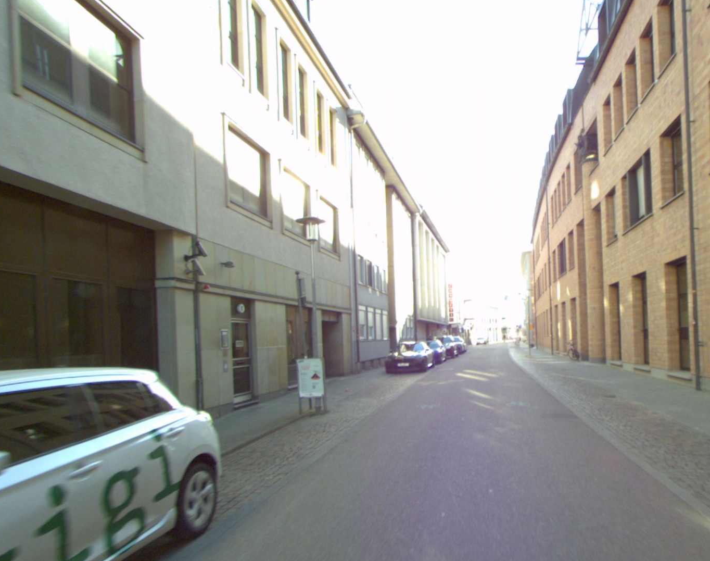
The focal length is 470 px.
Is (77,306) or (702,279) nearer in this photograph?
(77,306)

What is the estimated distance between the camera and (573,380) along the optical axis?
15254 millimetres

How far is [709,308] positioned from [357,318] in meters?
14.7

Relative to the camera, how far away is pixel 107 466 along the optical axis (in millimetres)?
3449

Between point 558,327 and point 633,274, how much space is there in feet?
55.0

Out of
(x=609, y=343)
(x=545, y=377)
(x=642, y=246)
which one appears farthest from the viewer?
(x=609, y=343)

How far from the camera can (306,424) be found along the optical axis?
10447mm

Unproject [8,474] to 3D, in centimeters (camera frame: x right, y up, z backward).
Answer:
(-208, -123, -340)

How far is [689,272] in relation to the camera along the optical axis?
10.6m

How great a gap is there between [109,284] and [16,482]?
6.63 meters

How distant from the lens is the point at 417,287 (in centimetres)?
3808

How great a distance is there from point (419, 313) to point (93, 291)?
30381mm

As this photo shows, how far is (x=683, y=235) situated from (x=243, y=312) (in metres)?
11.6

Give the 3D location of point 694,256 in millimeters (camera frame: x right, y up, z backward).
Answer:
(8225, 665, -10124)

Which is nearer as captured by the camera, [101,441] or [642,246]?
[101,441]

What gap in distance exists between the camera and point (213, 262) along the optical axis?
11894 millimetres

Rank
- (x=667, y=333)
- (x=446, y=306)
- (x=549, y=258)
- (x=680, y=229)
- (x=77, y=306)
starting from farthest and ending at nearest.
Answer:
(x=446, y=306) > (x=549, y=258) > (x=667, y=333) > (x=680, y=229) > (x=77, y=306)

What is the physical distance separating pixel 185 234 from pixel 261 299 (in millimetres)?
3343

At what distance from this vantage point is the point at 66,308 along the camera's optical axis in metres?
8.65

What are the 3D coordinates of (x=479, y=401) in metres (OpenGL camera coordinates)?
(3.14, -3.01, -11.25)

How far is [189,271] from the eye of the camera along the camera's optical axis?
10992 millimetres

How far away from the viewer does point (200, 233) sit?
11.6 meters

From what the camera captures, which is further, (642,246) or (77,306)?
(642,246)
